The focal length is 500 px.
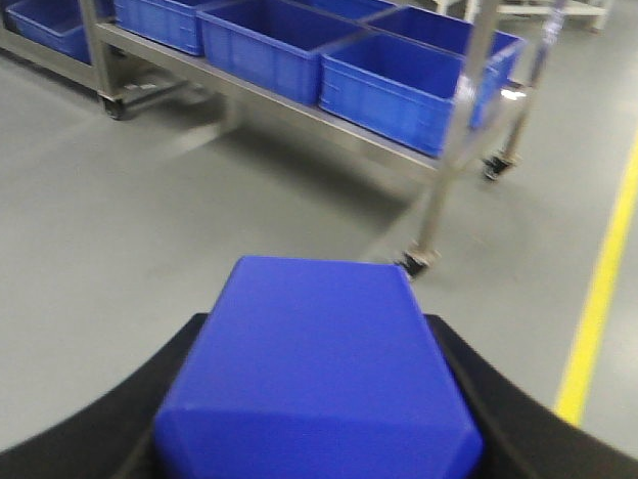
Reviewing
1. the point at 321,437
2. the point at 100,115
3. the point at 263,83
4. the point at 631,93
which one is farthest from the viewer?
the point at 631,93

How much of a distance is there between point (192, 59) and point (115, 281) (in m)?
0.788

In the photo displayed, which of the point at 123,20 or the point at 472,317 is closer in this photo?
the point at 472,317

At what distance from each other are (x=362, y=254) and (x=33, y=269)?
96.5 centimetres

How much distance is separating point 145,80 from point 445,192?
1650mm

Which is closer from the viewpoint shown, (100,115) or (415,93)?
(415,93)

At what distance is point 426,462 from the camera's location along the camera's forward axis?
8.1 cm

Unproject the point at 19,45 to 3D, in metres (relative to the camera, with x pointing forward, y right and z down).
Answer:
(2.287, -1.356, -0.881)

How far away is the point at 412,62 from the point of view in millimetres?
1590

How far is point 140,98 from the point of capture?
2218 millimetres

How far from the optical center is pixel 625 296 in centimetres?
160.8

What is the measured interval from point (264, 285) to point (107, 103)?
2.211 metres

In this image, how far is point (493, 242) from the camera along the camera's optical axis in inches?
68.79

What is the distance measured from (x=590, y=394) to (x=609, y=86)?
7.493 ft

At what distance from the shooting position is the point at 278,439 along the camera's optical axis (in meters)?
0.082

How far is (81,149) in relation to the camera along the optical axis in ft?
6.300

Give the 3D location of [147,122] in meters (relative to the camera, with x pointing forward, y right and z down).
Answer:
(2.125, -0.720, -0.494)

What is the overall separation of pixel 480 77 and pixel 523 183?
1026 mm

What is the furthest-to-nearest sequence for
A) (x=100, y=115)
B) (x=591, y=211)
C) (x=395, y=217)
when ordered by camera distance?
(x=100, y=115)
(x=591, y=211)
(x=395, y=217)

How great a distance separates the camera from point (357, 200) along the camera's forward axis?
6.087ft

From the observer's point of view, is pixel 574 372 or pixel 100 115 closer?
pixel 574 372

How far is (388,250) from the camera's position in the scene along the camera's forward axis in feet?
5.453

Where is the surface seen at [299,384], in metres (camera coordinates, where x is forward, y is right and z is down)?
(0.091, -0.004, 0.026)
